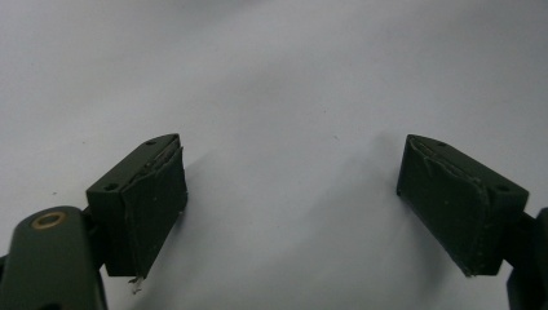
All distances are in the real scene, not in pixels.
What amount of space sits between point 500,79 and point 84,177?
18.3cm

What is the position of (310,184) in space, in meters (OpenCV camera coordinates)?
(0.014, 0.011, 0.105)

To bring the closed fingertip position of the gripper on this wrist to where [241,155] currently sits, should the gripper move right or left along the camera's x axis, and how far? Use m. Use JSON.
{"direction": "left", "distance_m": 0.018}

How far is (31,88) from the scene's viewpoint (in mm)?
121

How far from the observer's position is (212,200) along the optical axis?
10.1cm

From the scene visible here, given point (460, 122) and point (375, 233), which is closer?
point (375, 233)

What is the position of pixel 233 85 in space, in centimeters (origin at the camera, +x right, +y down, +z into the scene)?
(-1.8, -3.1, 12.4)

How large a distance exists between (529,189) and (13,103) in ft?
0.689

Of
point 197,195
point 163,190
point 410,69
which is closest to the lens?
point 163,190

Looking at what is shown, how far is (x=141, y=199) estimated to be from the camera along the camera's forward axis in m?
0.067

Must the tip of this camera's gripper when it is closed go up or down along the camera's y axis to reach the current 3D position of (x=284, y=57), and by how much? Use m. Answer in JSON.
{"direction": "up", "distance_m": 0.041}

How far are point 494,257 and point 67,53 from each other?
0.177 meters

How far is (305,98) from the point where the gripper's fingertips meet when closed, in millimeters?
26

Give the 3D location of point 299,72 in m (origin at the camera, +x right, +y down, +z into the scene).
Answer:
(0.011, -0.038, 0.128)

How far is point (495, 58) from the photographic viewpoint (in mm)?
135

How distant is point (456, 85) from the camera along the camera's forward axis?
0.127 m

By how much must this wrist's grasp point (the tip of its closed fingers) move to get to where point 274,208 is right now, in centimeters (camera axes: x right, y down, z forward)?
(-0.5, 2.4, -0.7)

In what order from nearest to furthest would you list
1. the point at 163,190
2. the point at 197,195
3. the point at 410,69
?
the point at 163,190 → the point at 197,195 → the point at 410,69

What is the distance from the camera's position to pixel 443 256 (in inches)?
3.74

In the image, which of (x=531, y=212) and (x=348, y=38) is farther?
(x=348, y=38)

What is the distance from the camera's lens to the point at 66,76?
124 millimetres

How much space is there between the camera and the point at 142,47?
0.133 metres

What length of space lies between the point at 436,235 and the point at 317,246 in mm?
36

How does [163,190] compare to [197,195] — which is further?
[197,195]

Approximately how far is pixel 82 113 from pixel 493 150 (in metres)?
0.170

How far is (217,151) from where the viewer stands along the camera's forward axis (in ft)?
0.361
